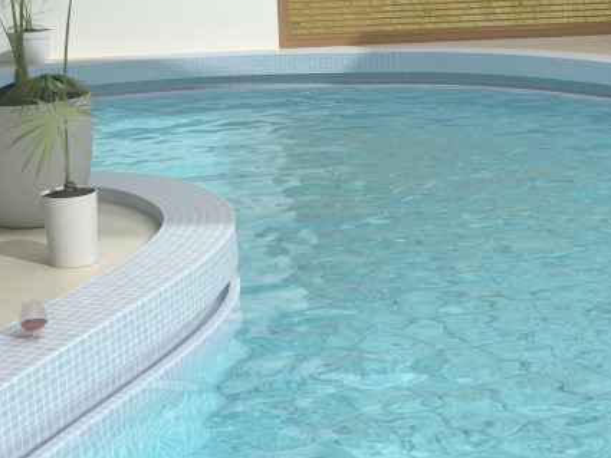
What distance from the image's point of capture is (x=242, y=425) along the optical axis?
15.3 feet

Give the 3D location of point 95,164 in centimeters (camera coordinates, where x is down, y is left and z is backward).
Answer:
(-47, 150, -927)

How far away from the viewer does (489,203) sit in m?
7.63

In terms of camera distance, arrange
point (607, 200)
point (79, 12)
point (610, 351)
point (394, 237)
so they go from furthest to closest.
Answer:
1. point (79, 12)
2. point (607, 200)
3. point (394, 237)
4. point (610, 351)

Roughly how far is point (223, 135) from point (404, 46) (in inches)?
145

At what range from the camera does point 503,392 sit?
481cm

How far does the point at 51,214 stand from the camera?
18.8 ft

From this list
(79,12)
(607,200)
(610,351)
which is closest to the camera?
(610,351)

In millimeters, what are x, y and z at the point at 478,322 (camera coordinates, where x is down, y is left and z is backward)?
(408, -756, -5586)

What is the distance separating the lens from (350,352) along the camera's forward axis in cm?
531

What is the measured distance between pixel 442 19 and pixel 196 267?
16.0 meters

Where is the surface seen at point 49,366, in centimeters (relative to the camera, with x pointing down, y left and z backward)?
(47, 87, -447)

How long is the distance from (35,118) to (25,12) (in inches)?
316

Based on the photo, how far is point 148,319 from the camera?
5.08 metres

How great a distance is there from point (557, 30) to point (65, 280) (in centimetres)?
897

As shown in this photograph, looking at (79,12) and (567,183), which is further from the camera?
(79,12)

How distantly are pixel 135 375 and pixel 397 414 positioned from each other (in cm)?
114

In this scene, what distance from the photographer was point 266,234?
717 centimetres

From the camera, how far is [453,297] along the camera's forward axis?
5929 millimetres

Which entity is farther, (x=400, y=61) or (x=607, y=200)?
(x=400, y=61)

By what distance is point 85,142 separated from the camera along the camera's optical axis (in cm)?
650

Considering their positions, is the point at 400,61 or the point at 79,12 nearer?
the point at 400,61

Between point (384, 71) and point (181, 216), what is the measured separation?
6330mm
